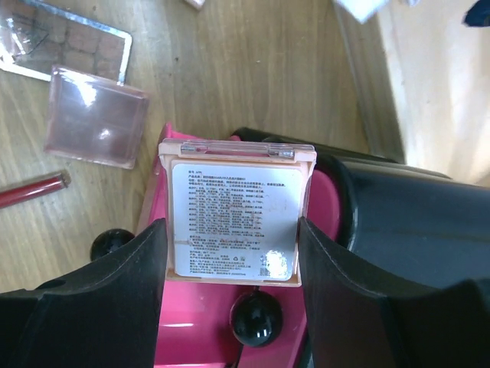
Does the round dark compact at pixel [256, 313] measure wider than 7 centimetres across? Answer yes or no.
no
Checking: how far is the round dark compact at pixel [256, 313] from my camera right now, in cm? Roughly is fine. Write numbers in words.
sixteen centimetres
